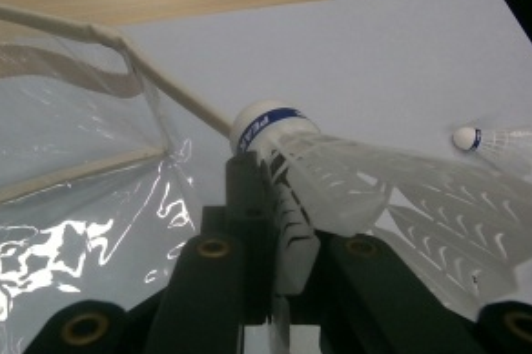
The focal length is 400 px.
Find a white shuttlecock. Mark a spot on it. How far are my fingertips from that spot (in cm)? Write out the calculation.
Where the fingertips would meet: at (260, 187), depth ≈ 11.4 cm
White shuttlecock: at (509, 146), depth ≈ 43.0 cm
Forward = object depth - fingertip depth = 43.0 - 11.4 = 31.6 cm
Right of the fingertips ≈ 30.0 cm
Down from the fingertips ≈ -2.3 cm
Straight-line distance = √(forward² + right² + down²) = √(31.6² + 30.0² + (-2.3)²) = 43.6 cm
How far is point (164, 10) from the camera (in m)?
0.439
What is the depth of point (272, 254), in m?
0.082
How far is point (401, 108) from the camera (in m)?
0.459
